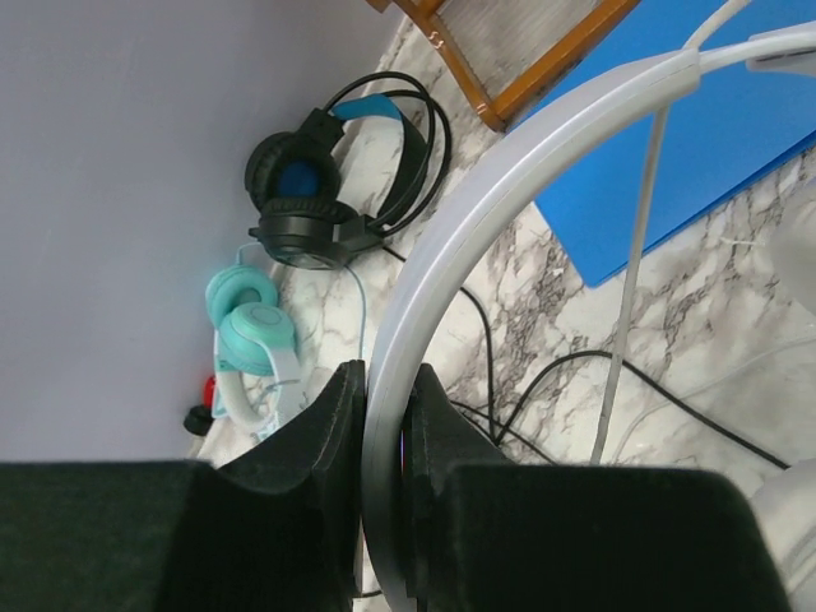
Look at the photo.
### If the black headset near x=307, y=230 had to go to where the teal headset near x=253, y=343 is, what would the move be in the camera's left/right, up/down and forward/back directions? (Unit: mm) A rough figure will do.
Left 69 mm, then down 110 mm, then forward 54 mm.

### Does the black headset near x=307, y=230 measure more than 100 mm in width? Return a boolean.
True

